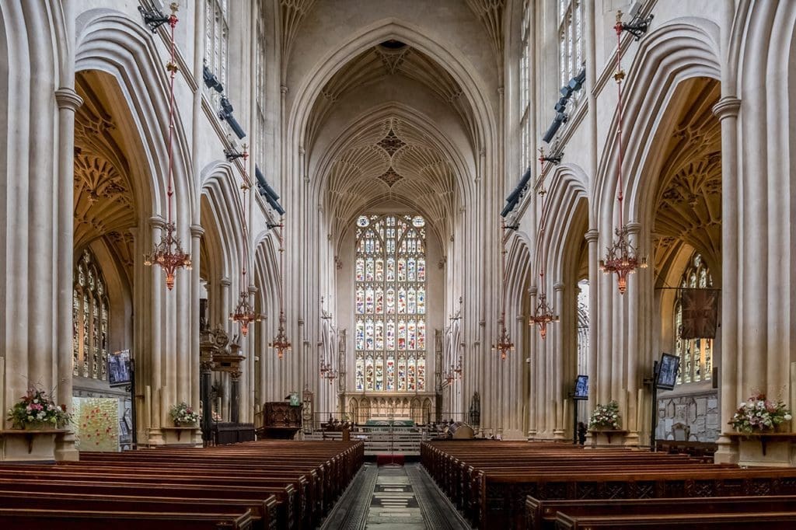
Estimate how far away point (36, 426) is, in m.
9.383
